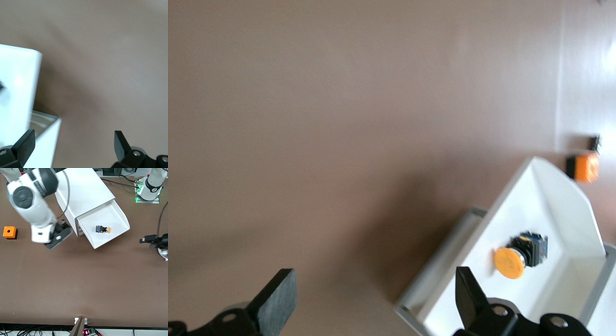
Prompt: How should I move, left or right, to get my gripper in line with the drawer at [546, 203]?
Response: Right

